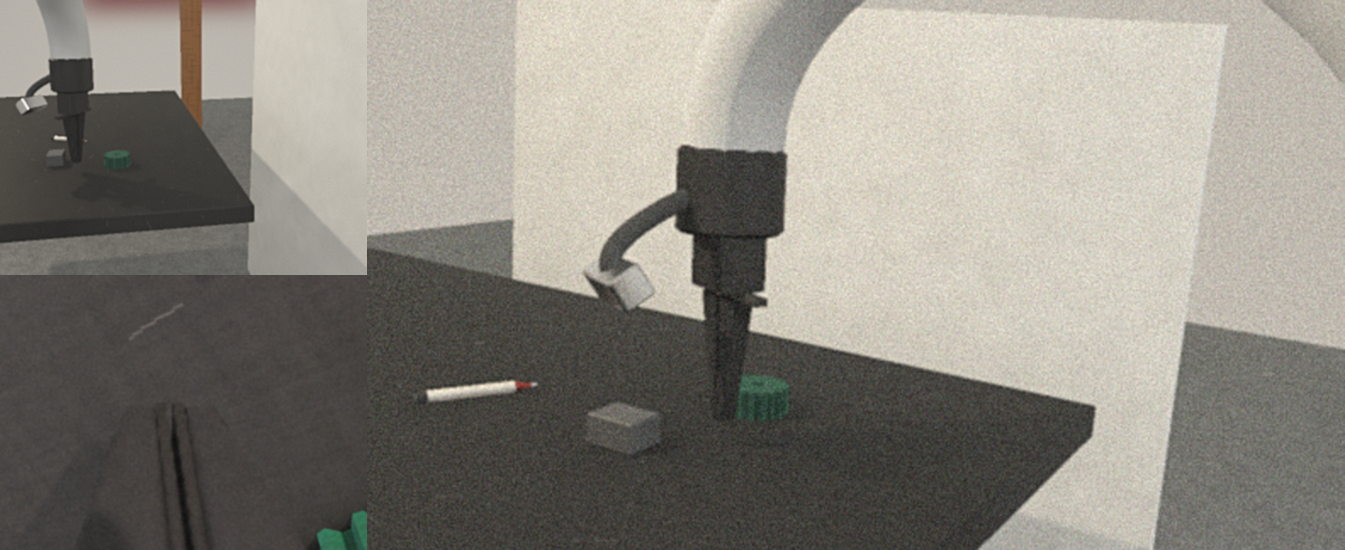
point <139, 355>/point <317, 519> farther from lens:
point <317, 519>
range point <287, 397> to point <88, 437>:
4 cm
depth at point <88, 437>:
14 cm
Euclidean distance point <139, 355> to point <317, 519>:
5 cm
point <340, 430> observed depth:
14 cm
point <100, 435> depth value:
14 cm
